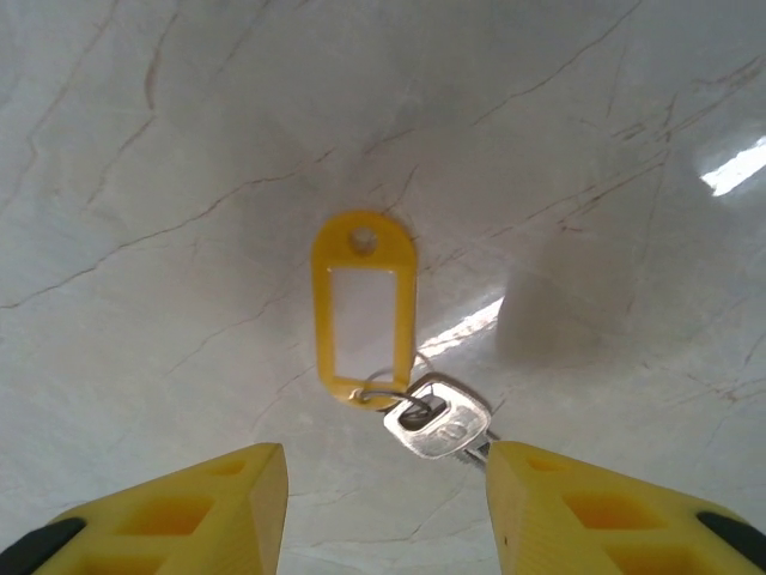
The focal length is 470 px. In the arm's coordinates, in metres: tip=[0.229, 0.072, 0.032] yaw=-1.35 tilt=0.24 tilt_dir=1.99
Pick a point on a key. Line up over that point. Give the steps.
Key: pixel (437, 423)
Spot straight below the gripper: (408, 386)
Offset right in the picture: about 0.008 m
Offset up in the picture: about -0.011 m
Picture right, in the arm's axes = (cos(yaw), sin(yaw)) = (cos(-1.35), sin(-1.35)) = (0.219, -0.976)
Picture up, in the arm's axes = (-sin(yaw), cos(yaw)) = (0.976, 0.219)
Move = offset right * picture right + offset up * picture up = 0.008 * (0.219, -0.976) + (-0.011) * (0.976, 0.219) = (-0.009, -0.010) m
New position = tip + move = (0.229, 0.072) + (-0.009, -0.010) = (0.220, 0.062) m
Length of the move = sqrt((-0.009)^2 + (-0.010)^2) = 0.013 m
Lined up to begin with (within 0.02 m)? 0.013 < 0.02, so yes
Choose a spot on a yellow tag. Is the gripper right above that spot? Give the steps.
Yellow tag: pixel (364, 307)
Spot straight below the gripper: (408, 386)
Offset right in the picture: about -0.010 m
Offset up in the picture: about 0.021 m
Picture right, in the arm's axes = (cos(yaw), sin(yaw)) = (cos(-1.35), sin(-1.35)) = (0.219, -0.976)
Picture up, in the arm's axes = (-sin(yaw), cos(yaw)) = (0.976, 0.219)
Move = offset right * picture right + offset up * picture up = -0.010 * (0.219, -0.976) + 0.021 * (0.976, 0.219) = (0.018, 0.014) m
New position = tip + move = (0.229, 0.072) + (0.018, 0.014) = (0.247, 0.086) m
Length of the move = sqrt(0.018^2 + 0.014^2) = 0.023 m
Lined up (within 0.02 m)? 0.023 >= 0.02, so no
